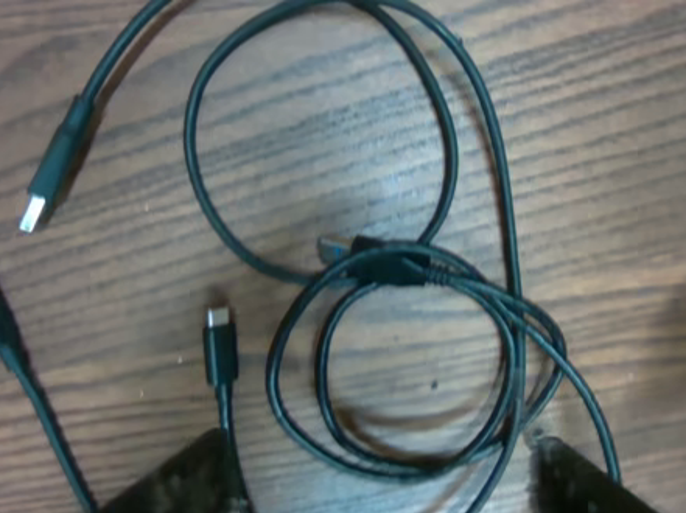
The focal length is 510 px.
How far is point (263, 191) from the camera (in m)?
0.191
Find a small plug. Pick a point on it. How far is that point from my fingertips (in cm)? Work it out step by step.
Where the fingertips would meet: at (385, 459), depth ~ 9.5 cm
Small plug: at (52, 177), depth ~ 16.9 cm
Forward = object depth - fingertip depth = 16.9 - 9.5 = 7.4 cm
Right of the fingertips ~ -11.3 cm
Down from the fingertips ~ -6.9 cm
Total distance = sqrt(forward**2 + right**2 + down**2) = sqrt(7.4**2 + (-11.3)**2 + (-6.9)**2) = 15.2 cm
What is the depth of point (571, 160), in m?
0.205
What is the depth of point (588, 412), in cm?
21.6
